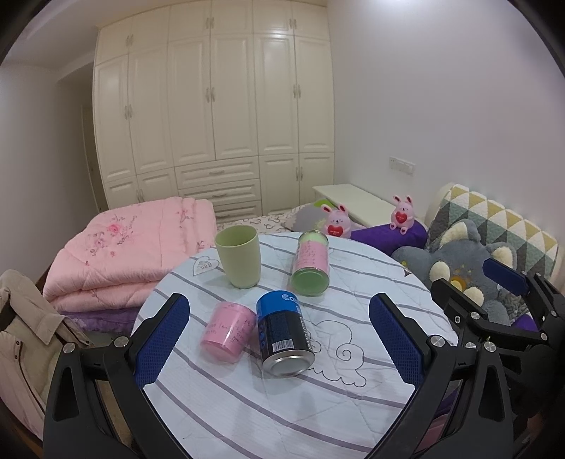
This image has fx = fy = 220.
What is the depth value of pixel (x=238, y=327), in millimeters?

257 millimeters

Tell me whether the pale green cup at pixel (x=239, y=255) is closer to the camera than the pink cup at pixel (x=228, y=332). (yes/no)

no

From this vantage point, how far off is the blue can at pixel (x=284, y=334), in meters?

0.234 meters

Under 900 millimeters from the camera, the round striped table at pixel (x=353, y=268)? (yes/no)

yes

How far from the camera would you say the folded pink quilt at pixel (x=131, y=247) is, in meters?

0.830 meters

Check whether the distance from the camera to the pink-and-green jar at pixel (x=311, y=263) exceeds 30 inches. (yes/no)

no

